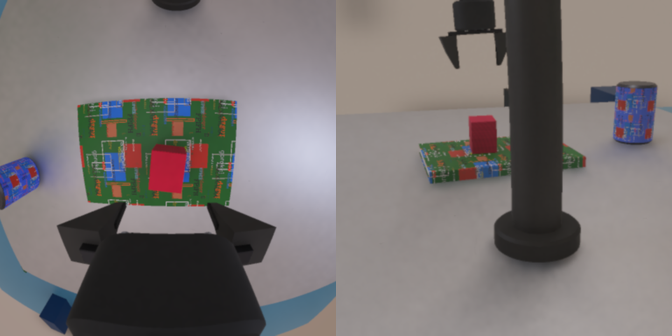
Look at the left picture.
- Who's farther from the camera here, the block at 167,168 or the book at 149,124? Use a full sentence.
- From the camera's viewpoint, the farther of the block at 167,168 and the book at 149,124 is the book.
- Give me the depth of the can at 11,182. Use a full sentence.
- The distance between the lens and the can at 11,182 is 210 mm.
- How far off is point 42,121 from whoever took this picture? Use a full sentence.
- The camera's distance to point 42,121 comes out to 261 mm.
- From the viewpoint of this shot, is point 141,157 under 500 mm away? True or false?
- true
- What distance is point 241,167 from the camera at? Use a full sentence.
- From the lens, point 241,167 is about 270 mm away.
